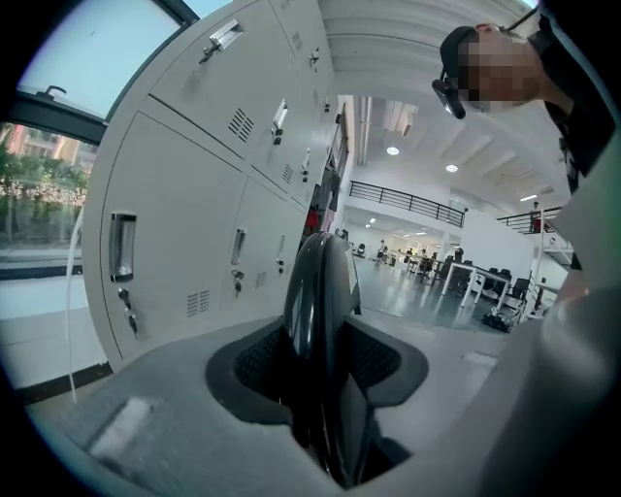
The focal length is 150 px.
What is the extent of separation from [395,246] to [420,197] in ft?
8.52

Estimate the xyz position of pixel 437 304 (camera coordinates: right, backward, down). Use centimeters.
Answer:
(262.6, -244.0, 125.4)

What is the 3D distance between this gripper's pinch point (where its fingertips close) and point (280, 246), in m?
0.59

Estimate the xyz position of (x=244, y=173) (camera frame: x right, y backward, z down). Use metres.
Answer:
(-0.176, -0.332, -0.184)

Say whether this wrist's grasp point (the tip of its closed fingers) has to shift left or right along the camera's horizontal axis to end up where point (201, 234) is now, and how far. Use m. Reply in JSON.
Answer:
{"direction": "left", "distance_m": 0.245}

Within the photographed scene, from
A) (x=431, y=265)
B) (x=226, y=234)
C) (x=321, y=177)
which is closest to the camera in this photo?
(x=226, y=234)

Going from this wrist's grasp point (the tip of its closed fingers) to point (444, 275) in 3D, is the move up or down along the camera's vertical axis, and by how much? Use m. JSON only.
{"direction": "down", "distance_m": 0.958}

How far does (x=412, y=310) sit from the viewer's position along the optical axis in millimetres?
2242

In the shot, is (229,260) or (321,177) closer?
(229,260)

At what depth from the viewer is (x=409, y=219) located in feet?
19.55

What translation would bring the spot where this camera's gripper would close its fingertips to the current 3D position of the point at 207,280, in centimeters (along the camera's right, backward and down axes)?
(-26.7, -19.8, 3.2)

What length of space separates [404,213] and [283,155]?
7152 millimetres

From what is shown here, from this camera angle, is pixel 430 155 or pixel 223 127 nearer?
pixel 223 127

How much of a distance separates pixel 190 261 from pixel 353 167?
785.2cm

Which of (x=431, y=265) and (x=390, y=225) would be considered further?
(x=390, y=225)

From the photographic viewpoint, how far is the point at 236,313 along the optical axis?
1.486 feet

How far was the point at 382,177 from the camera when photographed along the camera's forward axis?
20.348 ft

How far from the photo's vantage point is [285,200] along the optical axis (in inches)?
23.31

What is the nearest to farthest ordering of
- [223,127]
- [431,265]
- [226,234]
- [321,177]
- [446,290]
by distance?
[223,127] < [226,234] < [321,177] < [446,290] < [431,265]

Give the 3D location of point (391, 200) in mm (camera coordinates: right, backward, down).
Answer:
(3685, -6275, -2117)

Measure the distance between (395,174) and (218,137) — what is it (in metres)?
7.66

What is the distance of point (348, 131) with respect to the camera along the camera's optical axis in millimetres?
4686

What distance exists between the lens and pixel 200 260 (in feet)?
0.92

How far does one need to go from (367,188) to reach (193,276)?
24.553 ft

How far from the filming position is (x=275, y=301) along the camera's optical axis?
0.78 metres

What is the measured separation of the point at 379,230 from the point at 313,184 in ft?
21.22

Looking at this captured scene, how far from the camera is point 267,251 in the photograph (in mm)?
565
